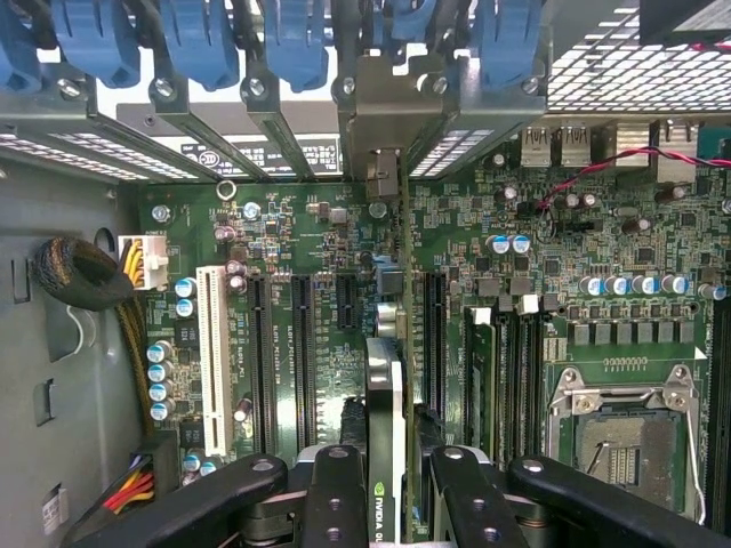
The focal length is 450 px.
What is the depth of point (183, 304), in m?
0.203
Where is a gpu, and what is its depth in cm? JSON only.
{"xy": [385, 383], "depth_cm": 14.2}
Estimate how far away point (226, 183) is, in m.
0.206
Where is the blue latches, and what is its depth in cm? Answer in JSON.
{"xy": [207, 47], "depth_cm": 8.6}
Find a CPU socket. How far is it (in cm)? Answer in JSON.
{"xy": [623, 438], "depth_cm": 22.0}
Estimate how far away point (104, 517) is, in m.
0.166
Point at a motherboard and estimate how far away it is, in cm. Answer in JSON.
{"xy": [298, 228], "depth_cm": 20.9}
